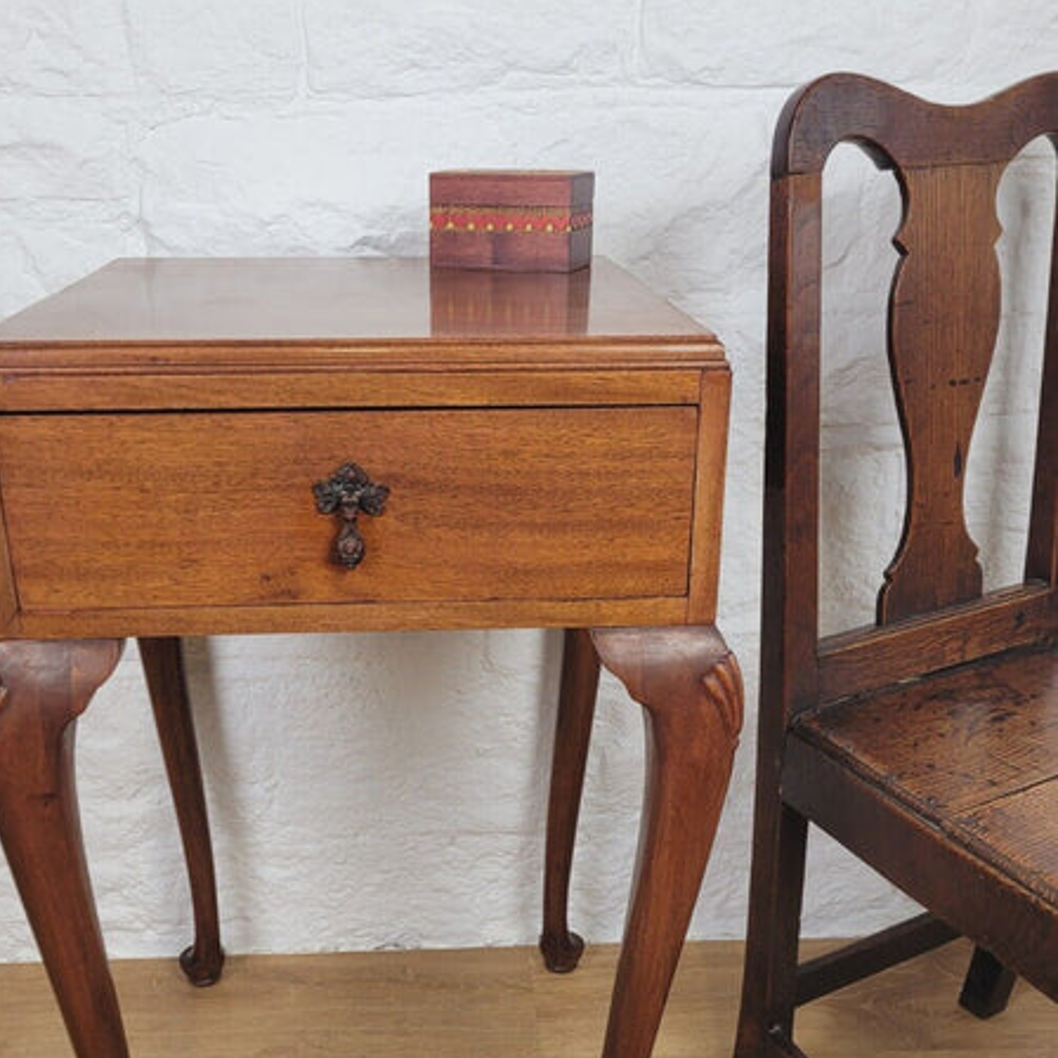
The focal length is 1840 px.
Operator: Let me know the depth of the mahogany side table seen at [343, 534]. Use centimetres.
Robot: 113.2 centimetres
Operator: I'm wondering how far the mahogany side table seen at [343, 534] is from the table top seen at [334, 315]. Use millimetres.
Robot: 159 millimetres
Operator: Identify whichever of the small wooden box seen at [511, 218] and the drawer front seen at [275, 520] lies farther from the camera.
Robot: the small wooden box
